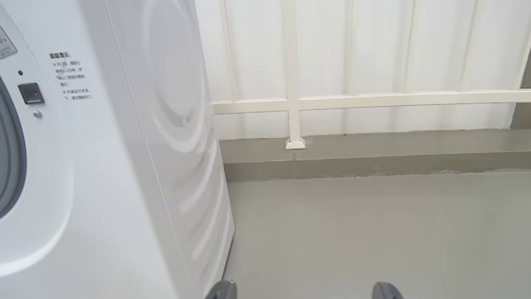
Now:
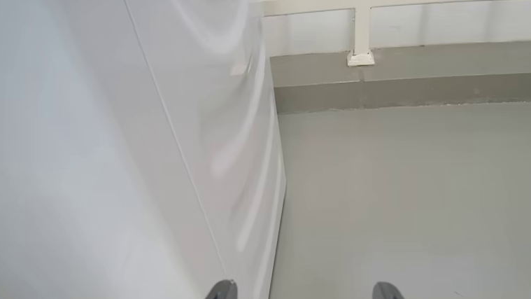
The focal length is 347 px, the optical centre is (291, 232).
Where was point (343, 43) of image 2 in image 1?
[285, 132]
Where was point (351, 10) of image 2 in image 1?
[286, 111]
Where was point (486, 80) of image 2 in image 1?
[383, 159]
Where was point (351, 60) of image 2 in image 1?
[288, 145]
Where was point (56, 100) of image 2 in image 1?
[117, 174]
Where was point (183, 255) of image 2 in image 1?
[161, 245]
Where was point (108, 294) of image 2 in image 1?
[119, 270]
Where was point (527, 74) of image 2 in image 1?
[411, 155]
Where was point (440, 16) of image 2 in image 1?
[354, 114]
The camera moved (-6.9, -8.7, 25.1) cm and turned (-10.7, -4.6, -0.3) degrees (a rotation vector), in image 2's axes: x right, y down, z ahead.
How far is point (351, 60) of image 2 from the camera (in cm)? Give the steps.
In image 1: (288, 145)
Lens distortion: small
With the camera's turn undone = (288, 145) rotated by (10.7, 4.6, 0.3) degrees = (317, 72)
Shift in x = 317 − 351 = -34 px
Pixels from centre = 317 − 291 = 26 px
Depth = (focal length × move right − pixels from centre × move ahead) / shift = (347 × (-6.9) − 26 × 25.1) / (-34) = (-2394.3 − 652.6) / (-34) = -3046.9 / (-34) = 89.6 cm
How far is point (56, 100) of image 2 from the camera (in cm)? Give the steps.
In image 1: (117, 174)
Lens distortion: too large to triangulate
Depth ≈ 14.8 cm
